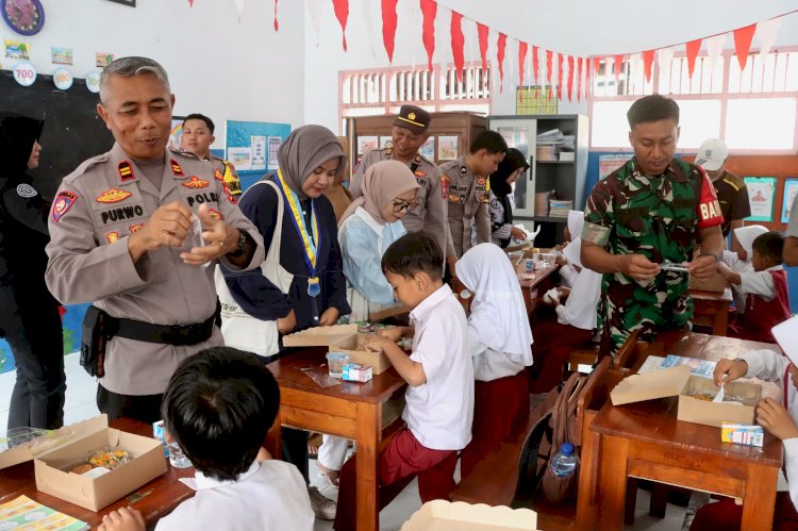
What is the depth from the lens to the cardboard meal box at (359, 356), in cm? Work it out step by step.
Edges: (338, 341), (389, 367)
True size across the line of sight ≈ 20.5 cm
Apparent size = sqrt((389 - 338)^2 + (367 - 341)^2) = 57 px
Focal length ≈ 650 px
Distance from the camera = focal length * true size / apparent size = 650 * 20.5 / 57 = 233.8 cm
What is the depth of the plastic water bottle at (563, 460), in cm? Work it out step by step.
Edges: (563, 442), (563, 478)
True size across the line of sight ≈ 12.3 cm
Apparent size = 478 - 442 = 36 px
Distance from the camera = focal length * true size / apparent size = 650 * 12.3 / 36 = 222.1 cm
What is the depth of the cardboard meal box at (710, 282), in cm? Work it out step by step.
Edges: (690, 280), (726, 284)
True size across the line of sight ≈ 24.5 cm
Apparent size = sqrt((726 - 690)^2 + (284 - 280)^2) = 36 px
Distance from the camera = focal length * true size / apparent size = 650 * 24.5 / 36 = 442.4 cm
